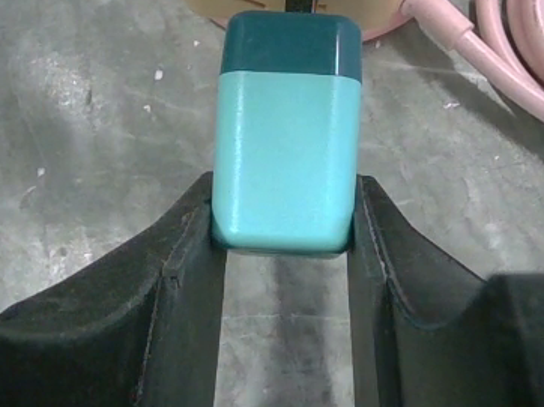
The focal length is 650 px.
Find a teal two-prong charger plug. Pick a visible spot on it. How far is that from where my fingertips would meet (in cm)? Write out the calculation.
Where the fingertips would meet: at (293, 191), depth: about 14.9 cm
Teal two-prong charger plug: at (286, 146), depth: about 11.7 cm
Ahead = object depth - fingertip depth = 11.7 - 14.9 = -3.2 cm
Right of the fingertips: about 0.0 cm
Down from the fingertips: about -1.2 cm
Distance = sqrt(ahead^2 + right^2 + down^2) = sqrt((-3.2)^2 + 0.0^2 + (-1.2)^2) = 3.4 cm
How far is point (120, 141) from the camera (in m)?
0.194
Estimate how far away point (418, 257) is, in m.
0.094
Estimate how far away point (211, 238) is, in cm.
11.3
